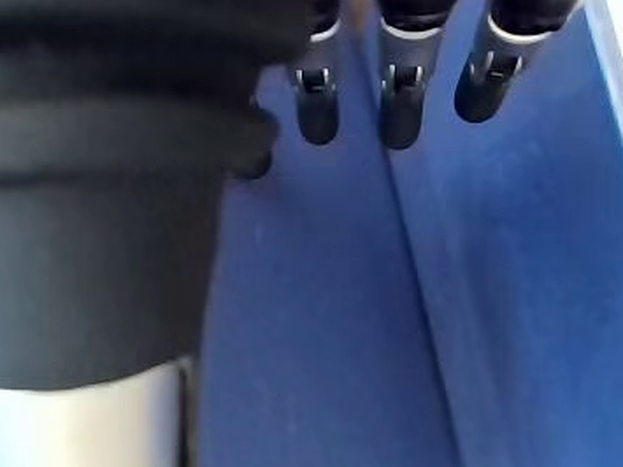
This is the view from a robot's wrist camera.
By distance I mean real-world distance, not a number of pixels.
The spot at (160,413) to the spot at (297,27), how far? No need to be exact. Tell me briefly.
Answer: Roughly 5 cm in a straight line.
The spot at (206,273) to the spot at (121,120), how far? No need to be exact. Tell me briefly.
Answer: Roughly 2 cm in a straight line.
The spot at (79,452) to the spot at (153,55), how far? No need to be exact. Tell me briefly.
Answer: Roughly 4 cm in a straight line.
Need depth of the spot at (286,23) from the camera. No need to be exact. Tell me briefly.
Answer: About 6 cm.
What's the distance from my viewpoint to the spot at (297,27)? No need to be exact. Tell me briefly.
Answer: Roughly 6 cm from the viewpoint.
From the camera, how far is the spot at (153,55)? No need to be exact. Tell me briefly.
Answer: Maybe 5 cm.
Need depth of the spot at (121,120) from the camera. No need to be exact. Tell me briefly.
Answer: It's 5 cm away.
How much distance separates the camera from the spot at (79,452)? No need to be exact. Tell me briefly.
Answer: Estimated at 6 cm.
